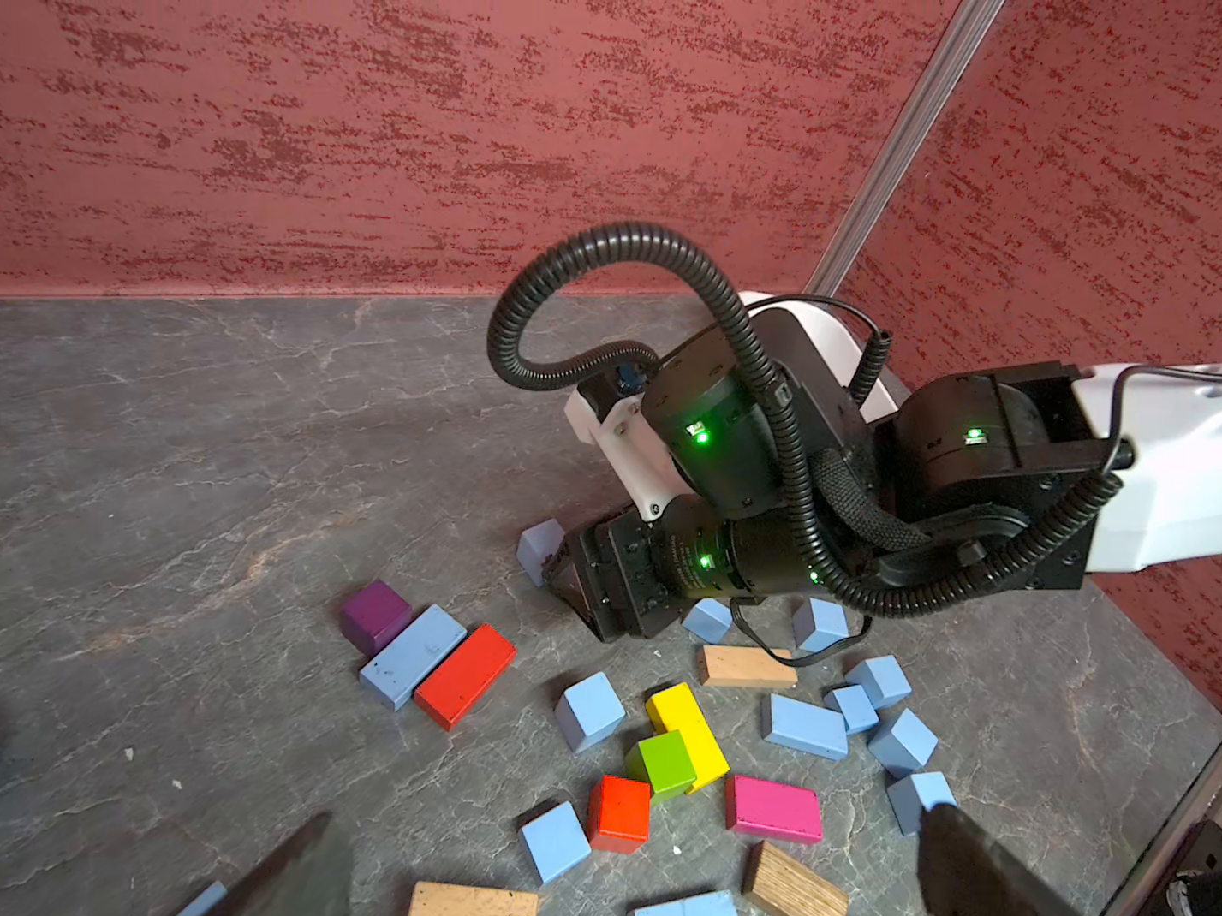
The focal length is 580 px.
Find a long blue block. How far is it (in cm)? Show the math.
Pixel: (798, 725)
Opposite edges: (762, 715), (846, 739)
Size in the image = sqrt((846 - 762)^2 + (739 - 715)^2) = 87 px
Real size: about 6.5 cm
Distance = focal length * real size / size in the image = 580 * 6.5 / 87 = 43.3 cm
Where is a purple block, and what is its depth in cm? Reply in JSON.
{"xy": [376, 611], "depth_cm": 35.0}
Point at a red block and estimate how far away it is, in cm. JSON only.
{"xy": [484, 654], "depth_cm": 37.0}
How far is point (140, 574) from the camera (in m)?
0.347
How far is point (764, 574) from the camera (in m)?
0.275
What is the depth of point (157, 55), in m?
0.395
